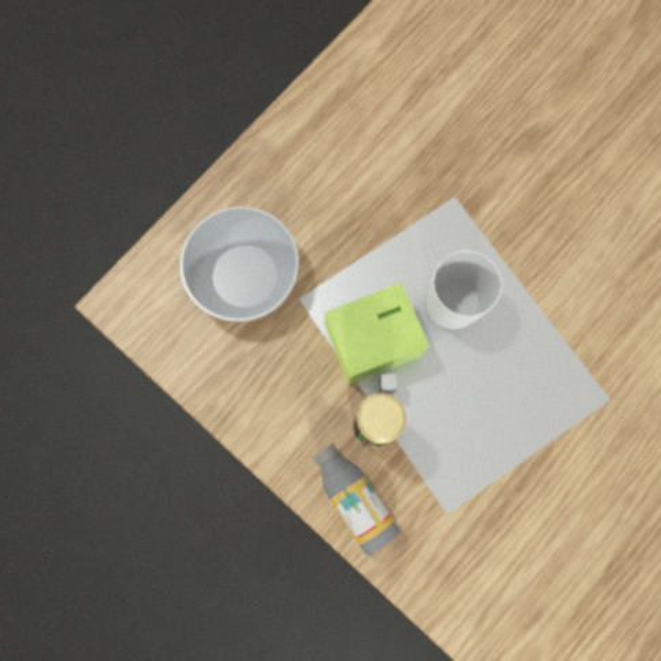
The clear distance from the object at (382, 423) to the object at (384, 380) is 13 mm.
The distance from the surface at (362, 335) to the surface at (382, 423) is 125 mm.
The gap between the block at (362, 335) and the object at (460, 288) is 26 mm.
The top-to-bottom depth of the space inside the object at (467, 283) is 96 mm.
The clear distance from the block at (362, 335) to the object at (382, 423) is 33 mm.
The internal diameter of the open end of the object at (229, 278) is 142 mm.
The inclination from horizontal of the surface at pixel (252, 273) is 0°.
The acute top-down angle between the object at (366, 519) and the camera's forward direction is 34°.
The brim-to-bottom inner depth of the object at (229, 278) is 60 mm.
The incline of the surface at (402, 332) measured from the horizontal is 0°.
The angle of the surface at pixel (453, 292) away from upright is 90°.
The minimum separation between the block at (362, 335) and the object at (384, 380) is 7 mm.
